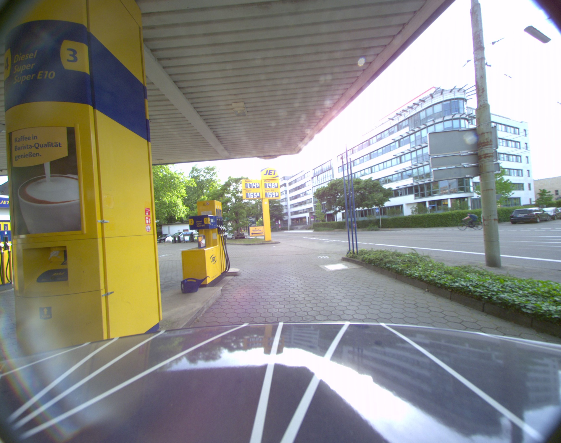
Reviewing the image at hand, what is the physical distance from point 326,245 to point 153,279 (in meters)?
15.1

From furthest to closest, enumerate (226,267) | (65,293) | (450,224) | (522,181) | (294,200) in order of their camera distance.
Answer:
(294,200)
(522,181)
(450,224)
(226,267)
(65,293)

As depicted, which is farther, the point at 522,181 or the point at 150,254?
the point at 522,181

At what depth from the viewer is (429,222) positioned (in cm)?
2580

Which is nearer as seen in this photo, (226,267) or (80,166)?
(80,166)

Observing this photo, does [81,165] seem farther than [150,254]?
No

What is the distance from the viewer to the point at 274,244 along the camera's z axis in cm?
1913

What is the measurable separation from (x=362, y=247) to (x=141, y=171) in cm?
1383

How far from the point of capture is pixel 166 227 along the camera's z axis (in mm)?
35600

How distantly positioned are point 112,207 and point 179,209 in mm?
37745

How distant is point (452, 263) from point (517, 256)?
3109 millimetres

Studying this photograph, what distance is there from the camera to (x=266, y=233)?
20.8 m

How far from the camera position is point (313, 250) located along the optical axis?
13.6 m

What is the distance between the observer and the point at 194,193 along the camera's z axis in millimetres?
56627

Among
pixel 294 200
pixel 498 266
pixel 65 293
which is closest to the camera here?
pixel 65 293

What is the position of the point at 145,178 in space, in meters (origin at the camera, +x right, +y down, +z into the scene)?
(-1.85, -0.61, 2.68)

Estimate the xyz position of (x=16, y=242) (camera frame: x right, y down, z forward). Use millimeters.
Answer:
(-2349, 165, 1745)

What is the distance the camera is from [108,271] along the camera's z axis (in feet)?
6.78

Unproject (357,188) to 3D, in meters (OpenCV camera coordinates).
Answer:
(11.73, -5.41, 30.40)

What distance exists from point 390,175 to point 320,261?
124 feet

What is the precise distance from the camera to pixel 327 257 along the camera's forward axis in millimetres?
10549

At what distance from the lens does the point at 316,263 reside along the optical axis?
347 inches

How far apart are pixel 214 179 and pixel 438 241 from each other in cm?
5558
